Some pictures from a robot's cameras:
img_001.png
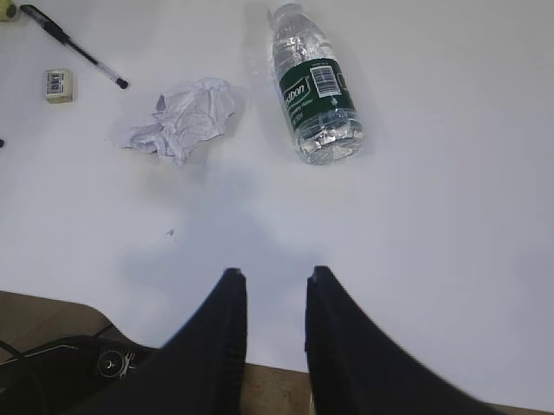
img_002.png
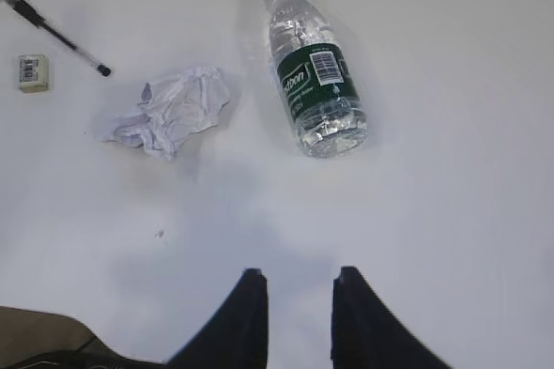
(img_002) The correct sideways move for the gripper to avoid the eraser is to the right.
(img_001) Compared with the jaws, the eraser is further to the left in the image.
